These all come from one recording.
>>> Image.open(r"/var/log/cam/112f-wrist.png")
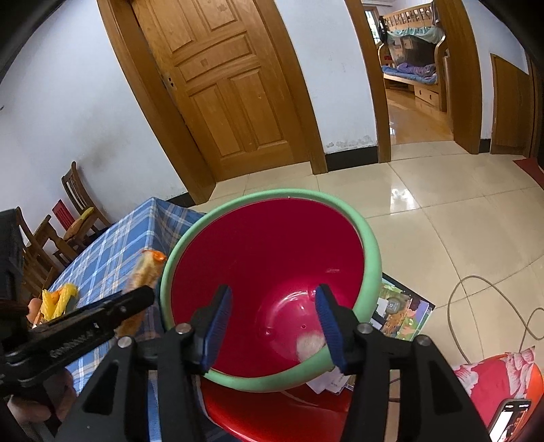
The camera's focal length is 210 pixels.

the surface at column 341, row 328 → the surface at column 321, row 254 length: 0.254 metres
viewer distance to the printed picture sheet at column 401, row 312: 0.331 metres
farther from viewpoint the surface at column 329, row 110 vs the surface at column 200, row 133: The surface at column 200, row 133
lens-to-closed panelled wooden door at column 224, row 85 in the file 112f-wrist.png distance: 1.072 metres
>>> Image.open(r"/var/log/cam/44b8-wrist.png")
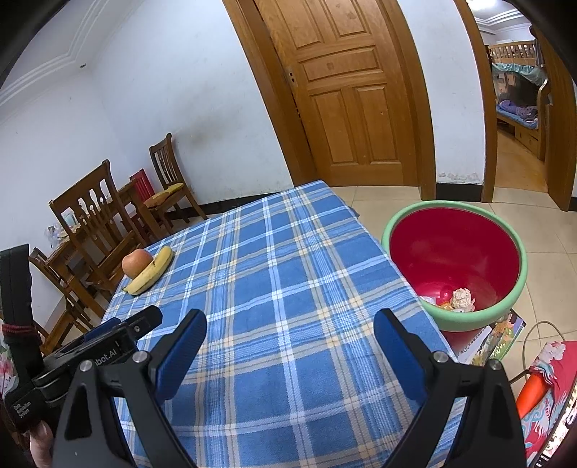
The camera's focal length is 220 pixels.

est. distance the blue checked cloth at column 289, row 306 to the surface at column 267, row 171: 1.462 metres
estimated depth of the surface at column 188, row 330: 0.092 metres
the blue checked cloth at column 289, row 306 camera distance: 0.251 metres
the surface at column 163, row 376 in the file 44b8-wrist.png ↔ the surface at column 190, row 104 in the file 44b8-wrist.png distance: 1.867 metres
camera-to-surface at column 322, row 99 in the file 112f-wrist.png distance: 0.928 metres
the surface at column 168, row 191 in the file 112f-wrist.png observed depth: 1.437 metres
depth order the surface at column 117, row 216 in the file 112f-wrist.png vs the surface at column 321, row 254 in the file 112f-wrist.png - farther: The surface at column 117, row 216 in the file 112f-wrist.png
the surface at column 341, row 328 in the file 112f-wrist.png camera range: 0.079 metres
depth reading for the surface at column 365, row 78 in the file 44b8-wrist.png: 1.020 metres
